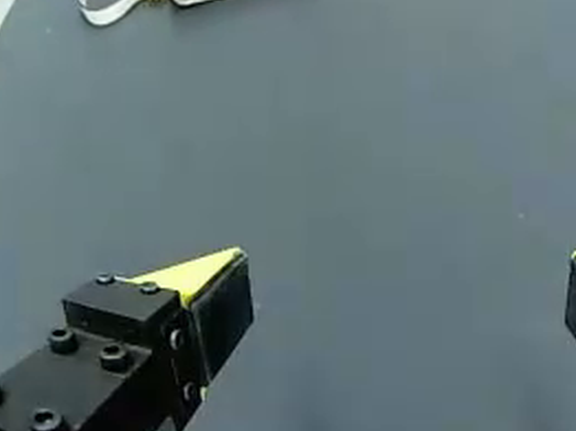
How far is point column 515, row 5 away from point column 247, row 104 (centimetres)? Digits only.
21.7

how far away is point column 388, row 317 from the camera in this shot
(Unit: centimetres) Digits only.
23.3

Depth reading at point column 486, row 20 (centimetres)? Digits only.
29.6

